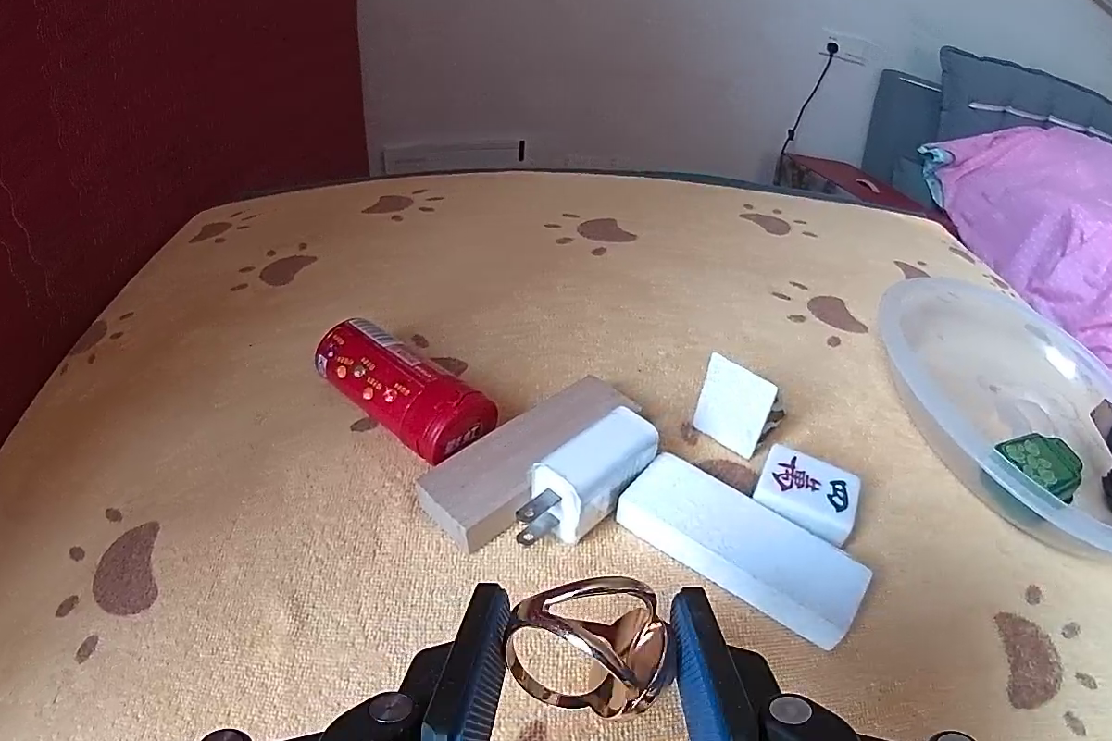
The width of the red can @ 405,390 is 3.1 cm.
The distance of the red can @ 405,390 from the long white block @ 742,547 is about 13.3 cm.
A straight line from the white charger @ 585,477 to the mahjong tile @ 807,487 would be 8.2 cm long.
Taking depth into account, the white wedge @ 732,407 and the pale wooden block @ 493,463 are 9.5 cm apart.
